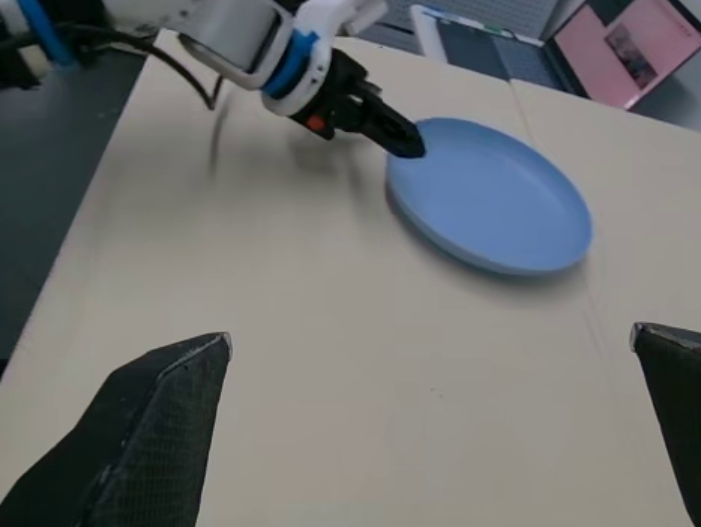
### Please tell me the depth of the blue plate at (497,197) as seen from the camera.
approximately 534 millimeters

### Which is the far one, the point at (72,5) or the point at (342,248)?
the point at (342,248)

### How much distance separates the camera from the point at (162,442)?
approximately 73 millimeters

### From this vantage point, how far off is the point at (176,461)?
approximately 77 millimeters

### Give me the depth of the point at (207,379).
approximately 91 millimeters

### Is the point at (451,377) in front of the point at (77,460), as seen from the camera?
no

